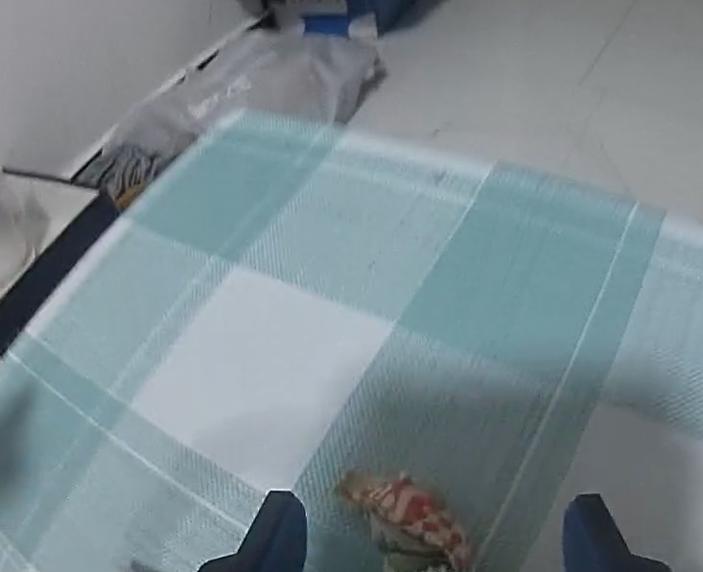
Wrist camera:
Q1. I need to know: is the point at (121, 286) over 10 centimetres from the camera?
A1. Yes

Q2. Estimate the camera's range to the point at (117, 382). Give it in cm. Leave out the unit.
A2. 19.8

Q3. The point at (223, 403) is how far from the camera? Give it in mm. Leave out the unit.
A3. 182

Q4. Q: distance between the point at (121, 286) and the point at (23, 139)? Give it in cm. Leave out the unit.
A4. 83.9

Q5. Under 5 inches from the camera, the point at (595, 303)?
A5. No

